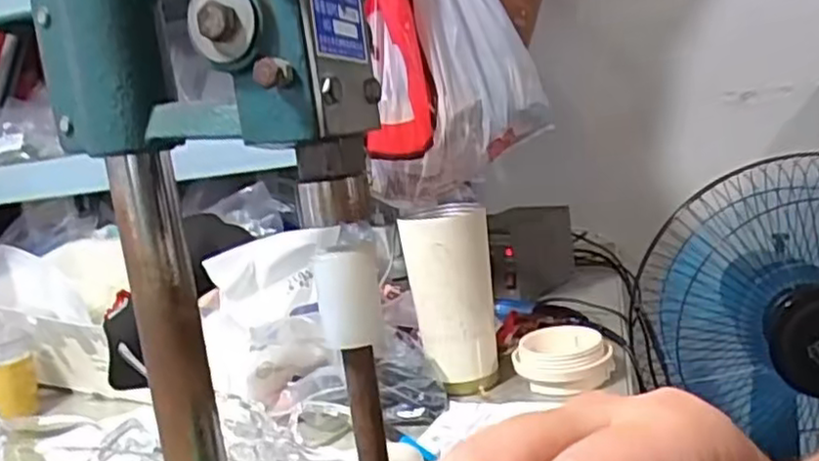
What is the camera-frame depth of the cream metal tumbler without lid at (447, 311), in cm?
65.8
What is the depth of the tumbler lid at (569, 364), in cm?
64.2
